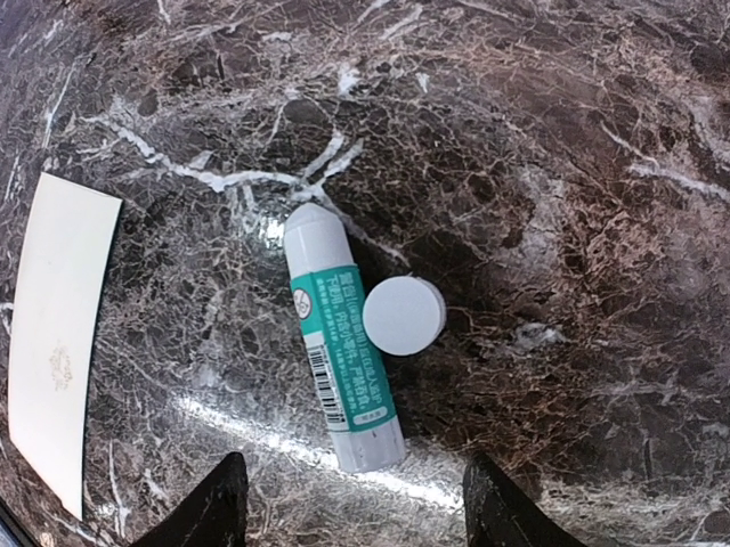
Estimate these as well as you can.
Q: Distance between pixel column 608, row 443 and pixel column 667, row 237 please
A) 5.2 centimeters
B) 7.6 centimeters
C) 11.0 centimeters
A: B
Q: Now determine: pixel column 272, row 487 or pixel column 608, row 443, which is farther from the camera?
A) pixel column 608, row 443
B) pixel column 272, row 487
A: B
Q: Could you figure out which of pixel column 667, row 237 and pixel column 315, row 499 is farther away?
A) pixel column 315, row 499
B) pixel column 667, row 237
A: A
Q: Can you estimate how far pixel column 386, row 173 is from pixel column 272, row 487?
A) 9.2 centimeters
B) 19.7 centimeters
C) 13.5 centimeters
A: C
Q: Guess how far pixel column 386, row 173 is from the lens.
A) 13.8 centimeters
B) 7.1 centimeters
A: A
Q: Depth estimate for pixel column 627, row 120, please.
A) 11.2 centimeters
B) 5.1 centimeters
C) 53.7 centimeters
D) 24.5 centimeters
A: A
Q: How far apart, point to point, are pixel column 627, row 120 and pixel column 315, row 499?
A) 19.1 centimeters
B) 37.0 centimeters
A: A
